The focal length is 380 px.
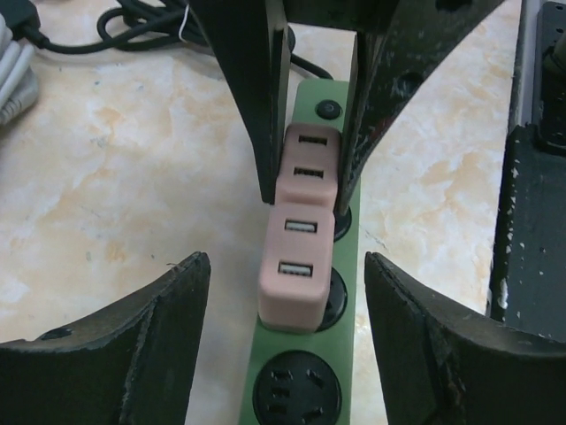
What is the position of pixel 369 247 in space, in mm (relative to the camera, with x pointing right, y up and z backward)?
(52, -21, -230)

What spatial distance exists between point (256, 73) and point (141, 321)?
77 mm

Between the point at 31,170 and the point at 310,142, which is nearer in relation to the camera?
the point at 310,142

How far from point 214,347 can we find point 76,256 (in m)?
0.10

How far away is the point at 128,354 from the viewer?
0.243 feet

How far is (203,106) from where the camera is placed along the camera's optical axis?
28.5 cm

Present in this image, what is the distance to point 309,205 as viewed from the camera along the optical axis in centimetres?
15.1

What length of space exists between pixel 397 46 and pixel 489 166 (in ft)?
0.67

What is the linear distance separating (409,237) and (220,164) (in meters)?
0.13

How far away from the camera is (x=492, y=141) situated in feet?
0.92

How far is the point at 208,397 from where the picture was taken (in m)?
0.18

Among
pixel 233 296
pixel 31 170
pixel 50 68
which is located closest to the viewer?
pixel 233 296

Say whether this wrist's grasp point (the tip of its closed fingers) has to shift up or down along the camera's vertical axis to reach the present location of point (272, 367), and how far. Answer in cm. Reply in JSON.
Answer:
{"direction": "down", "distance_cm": 4.6}

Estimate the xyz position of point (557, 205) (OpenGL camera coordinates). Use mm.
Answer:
(181, 4, -249)

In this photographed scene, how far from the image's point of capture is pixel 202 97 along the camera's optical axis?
290mm

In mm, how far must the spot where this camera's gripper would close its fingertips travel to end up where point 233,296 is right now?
73

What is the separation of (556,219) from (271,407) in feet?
0.71

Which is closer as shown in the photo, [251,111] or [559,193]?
[251,111]

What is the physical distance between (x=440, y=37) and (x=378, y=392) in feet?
0.53

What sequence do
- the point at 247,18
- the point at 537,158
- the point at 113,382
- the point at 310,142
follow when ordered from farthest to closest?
the point at 537,158 > the point at 310,142 > the point at 247,18 > the point at 113,382

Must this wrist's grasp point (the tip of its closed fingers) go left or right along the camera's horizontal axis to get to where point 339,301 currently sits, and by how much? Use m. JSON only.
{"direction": "right", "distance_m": 0.025}

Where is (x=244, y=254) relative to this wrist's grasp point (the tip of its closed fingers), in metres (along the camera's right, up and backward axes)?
(-0.024, -0.005, -0.075)

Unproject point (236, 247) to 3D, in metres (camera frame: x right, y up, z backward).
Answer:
(-0.027, -0.021, -0.226)

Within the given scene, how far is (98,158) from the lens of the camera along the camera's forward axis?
0.26 metres

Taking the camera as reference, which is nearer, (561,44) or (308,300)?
(308,300)

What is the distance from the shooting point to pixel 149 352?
0.278ft

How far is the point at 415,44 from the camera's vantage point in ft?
0.32
